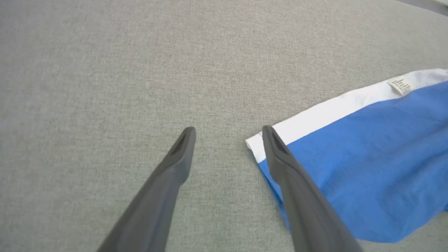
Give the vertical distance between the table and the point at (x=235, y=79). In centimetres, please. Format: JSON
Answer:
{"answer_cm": 0.0}
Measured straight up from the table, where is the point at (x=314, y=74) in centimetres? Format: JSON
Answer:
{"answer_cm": 0.0}
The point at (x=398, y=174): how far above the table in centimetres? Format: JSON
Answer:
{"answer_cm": 1.8}
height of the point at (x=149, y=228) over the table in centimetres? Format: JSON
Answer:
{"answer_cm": 9.8}
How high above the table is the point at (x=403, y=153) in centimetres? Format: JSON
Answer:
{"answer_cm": 1.9}
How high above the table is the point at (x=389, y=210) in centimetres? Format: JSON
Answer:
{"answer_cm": 1.8}
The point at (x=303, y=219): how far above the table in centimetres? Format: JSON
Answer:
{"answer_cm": 10.1}
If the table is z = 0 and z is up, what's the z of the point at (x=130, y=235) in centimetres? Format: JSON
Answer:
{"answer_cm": 10.1}
